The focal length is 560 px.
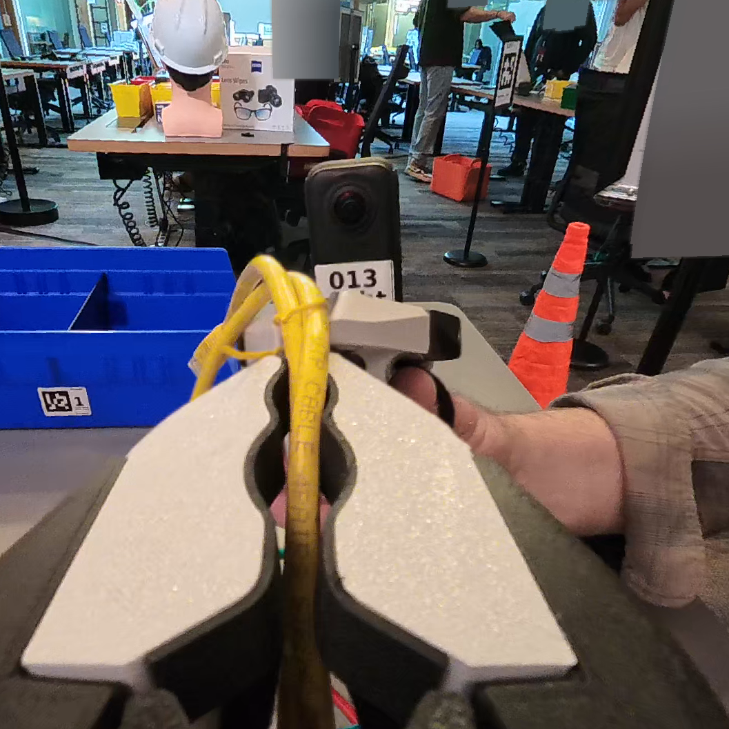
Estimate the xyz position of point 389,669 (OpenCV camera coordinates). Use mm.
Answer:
(2, 37, 66)

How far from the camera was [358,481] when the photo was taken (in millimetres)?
88

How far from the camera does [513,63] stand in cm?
307.4

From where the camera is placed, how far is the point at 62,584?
66mm

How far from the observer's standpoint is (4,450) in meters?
0.437

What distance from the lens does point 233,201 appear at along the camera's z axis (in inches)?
87.30

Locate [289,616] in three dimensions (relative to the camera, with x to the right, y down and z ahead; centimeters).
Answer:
(-1.5, 4.7, 9.9)

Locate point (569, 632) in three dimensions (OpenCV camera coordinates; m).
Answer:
(0.024, 0.032, 0.068)

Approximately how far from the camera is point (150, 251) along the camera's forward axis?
60.1 cm

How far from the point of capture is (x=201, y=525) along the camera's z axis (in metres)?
0.077

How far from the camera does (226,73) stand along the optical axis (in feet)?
6.010

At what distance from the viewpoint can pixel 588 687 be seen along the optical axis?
6.2 cm
